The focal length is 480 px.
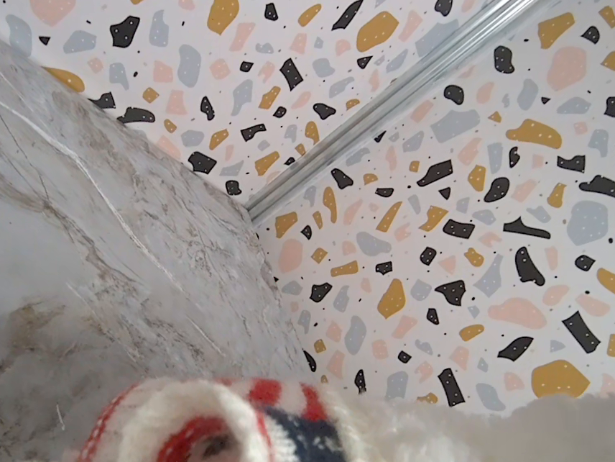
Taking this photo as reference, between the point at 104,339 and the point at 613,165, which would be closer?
the point at 104,339

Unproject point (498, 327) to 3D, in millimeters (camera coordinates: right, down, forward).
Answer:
(282, 140, 765)

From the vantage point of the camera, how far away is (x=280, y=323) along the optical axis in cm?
75.7

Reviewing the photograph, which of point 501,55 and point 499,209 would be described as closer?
point 499,209

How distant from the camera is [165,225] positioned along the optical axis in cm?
59.6

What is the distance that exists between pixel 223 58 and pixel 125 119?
0.161 metres

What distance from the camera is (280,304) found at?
80.5cm

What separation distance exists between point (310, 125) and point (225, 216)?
217mm

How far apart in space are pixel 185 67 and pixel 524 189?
0.537 meters

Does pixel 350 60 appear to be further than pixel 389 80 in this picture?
No

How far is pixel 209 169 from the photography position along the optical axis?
84.6 centimetres

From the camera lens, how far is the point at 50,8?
55.2cm

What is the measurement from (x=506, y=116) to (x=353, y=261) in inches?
12.41

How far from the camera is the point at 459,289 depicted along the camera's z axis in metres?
0.800

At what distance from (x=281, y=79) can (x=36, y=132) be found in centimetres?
40.5

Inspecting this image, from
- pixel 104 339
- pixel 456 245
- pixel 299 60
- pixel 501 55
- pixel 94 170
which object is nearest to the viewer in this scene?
pixel 104 339

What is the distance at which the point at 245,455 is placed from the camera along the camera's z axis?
9.0 centimetres

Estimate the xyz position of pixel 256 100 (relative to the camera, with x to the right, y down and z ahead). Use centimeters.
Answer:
(-8.6, -18.4, 78.9)

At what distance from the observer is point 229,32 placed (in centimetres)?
68.4

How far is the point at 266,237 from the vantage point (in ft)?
3.099

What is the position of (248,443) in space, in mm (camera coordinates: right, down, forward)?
(-12, 39, 90)

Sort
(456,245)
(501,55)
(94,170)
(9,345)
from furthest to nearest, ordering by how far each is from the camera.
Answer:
(501,55) → (456,245) → (94,170) → (9,345)

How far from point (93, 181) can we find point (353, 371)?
51.0cm
